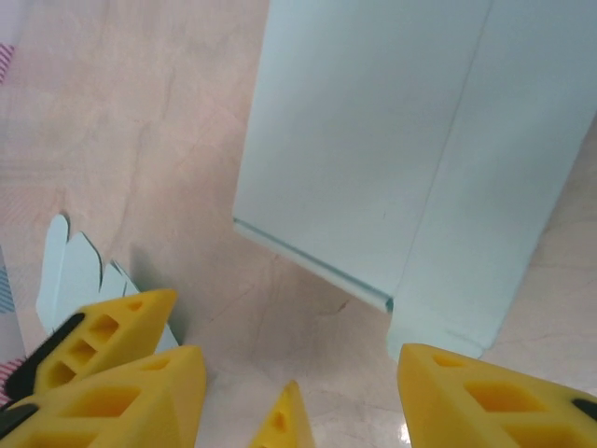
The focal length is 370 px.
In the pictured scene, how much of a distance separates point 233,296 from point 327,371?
91 mm

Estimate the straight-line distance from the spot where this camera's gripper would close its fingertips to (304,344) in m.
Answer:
0.153

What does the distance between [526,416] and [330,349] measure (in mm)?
176

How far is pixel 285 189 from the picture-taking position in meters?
0.183

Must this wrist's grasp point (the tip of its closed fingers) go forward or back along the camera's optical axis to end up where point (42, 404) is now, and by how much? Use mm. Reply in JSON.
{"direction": "back", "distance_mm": 29}

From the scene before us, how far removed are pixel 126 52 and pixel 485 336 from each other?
36.6cm

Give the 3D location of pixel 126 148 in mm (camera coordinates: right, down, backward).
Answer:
(-163, -74, -353)

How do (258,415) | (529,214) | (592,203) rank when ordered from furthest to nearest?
(258,415)
(592,203)
(529,214)

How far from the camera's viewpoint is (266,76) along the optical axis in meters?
0.184

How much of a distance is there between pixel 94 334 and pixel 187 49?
224 mm

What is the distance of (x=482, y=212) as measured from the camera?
13.0 cm

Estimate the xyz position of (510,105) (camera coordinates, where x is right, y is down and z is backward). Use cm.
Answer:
(7.2, -4.0, -12.1)

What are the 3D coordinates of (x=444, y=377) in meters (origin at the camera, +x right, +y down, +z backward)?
(0.029, 0.030, -0.071)

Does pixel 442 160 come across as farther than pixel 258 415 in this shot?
No

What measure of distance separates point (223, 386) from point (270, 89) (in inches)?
9.18

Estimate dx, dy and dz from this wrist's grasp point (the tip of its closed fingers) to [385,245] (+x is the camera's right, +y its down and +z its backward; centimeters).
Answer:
(3.7, -2.6, -6.1)

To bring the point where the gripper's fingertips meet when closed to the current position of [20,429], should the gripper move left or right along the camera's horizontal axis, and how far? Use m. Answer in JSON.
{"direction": "left", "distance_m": 0.044}

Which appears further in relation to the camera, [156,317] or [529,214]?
[156,317]

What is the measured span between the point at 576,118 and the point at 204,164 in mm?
232

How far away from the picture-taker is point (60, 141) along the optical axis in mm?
449

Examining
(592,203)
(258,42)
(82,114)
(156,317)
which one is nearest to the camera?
(592,203)

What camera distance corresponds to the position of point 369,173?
15.4cm

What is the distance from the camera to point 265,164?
7.49 inches

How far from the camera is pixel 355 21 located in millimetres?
152

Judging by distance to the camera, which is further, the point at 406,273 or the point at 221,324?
the point at 221,324

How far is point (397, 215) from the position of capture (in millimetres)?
149

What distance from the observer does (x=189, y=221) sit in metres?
0.302
